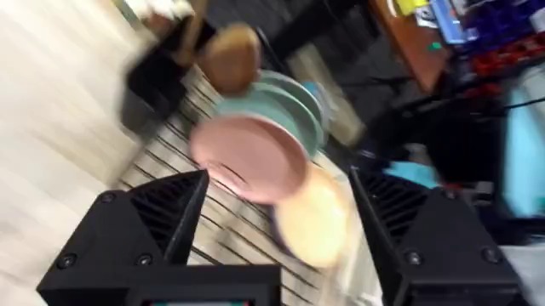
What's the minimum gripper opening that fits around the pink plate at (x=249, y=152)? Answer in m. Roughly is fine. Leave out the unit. 0.17
